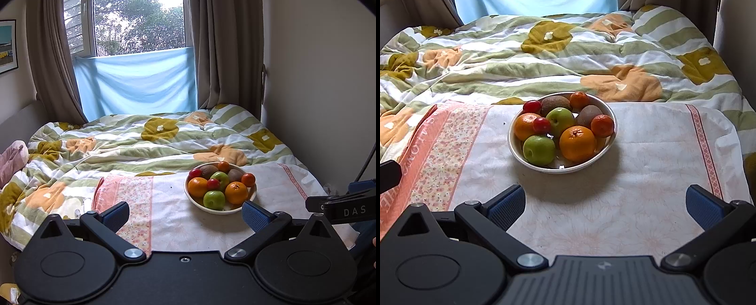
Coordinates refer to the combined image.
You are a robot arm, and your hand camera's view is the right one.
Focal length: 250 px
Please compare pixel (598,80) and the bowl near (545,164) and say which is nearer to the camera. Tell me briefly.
I'd say the bowl near (545,164).
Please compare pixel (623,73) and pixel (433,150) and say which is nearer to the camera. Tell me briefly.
I'd say pixel (433,150).
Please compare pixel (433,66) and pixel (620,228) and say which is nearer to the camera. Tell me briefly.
I'd say pixel (620,228).
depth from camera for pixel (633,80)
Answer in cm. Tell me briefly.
Close to 83.5 cm.
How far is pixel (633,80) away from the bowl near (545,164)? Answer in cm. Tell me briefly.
I get 56.0 cm.
